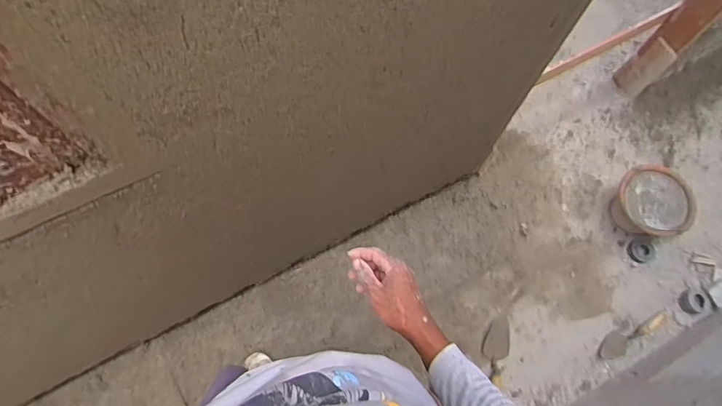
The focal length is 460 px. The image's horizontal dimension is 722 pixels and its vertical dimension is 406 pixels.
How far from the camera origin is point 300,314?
1499 millimetres

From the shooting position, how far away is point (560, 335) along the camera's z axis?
1534mm

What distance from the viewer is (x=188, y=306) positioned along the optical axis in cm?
141.9

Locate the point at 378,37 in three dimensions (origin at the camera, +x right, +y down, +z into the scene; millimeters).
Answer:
(24, -223, 616)

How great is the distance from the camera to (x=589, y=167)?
1794 mm

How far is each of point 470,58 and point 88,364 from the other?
1353 mm

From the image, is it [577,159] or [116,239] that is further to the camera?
[577,159]

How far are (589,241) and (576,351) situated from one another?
407 millimetres

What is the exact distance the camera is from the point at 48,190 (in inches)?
22.02

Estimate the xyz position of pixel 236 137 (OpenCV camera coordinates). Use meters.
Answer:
(-0.178, -0.094, 0.653)

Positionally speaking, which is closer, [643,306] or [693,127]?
[643,306]

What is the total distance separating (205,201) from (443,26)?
18.63 inches

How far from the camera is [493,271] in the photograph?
159.5cm

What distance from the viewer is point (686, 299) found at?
5.009 ft

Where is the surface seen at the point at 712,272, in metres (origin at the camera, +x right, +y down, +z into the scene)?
(1.191, 0.236, 1.554)

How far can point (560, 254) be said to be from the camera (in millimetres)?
1641

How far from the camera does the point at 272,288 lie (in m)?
1.482

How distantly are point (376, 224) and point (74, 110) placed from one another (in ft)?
3.778

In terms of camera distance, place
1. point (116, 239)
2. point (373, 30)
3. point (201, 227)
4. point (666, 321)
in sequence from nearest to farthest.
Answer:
point (373, 30) → point (116, 239) → point (201, 227) → point (666, 321)

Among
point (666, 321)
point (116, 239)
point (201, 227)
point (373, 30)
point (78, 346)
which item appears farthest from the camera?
point (666, 321)

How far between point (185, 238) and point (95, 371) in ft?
2.690

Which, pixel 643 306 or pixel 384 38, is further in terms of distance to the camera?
pixel 643 306

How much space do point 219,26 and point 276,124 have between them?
0.228m
